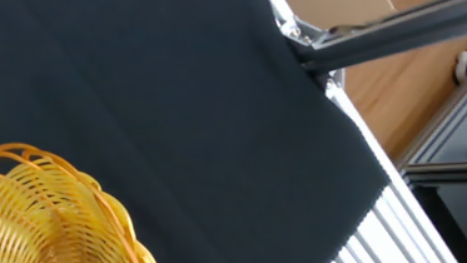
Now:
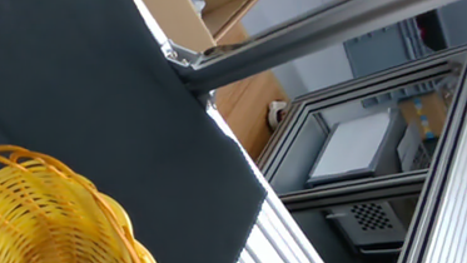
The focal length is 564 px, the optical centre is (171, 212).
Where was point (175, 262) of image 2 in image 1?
[267, 248]
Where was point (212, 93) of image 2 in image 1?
[333, 73]
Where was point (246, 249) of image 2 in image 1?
[357, 239]
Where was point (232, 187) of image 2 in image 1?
[347, 172]
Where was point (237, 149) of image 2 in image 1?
[358, 134]
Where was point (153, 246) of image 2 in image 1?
[248, 228]
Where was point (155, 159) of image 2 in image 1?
[261, 143]
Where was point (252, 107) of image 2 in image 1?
[436, 57]
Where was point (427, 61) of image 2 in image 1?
out of view
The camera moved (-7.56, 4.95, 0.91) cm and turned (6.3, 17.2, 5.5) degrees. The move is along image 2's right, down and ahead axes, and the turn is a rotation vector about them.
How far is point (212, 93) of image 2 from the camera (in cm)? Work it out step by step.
Same point in image 1: (333, 73)
Lens distortion: small
Corrected for the turn = (333, 73) rotated by (-6.3, -17.2, -5.5) degrees = (148, 135)
Disparity in x = 148 - 212 = -64 px
Pixels from centre = 148 - 171 = -23 px
Depth = (focal length · move right - pixels from centre · move ahead) / disparity = (564 · (-7.56) - (-23) · 0.91) / (-64) = (-4263.84 - (-20.93)) / (-64) = -4242.91 / (-64) = 66.3 cm
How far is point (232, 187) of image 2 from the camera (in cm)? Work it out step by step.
Same point in image 1: (347, 172)
Lens distortion: small
Corrected for the turn = (347, 172) rotated by (-6.3, -17.2, -5.5) degrees = (171, 227)
Disparity in x = 171 - 232 = -61 px
Pixels from centre = 171 - 171 = 0 px
Depth = (focal length · move right - pixels from centre · move ahead) / disparity = (564 · (-7.56) - 0 · 0.91) / (-61) = (-4263.84 - 0) / (-61) = -4263.84 / (-61) = 69.9 cm
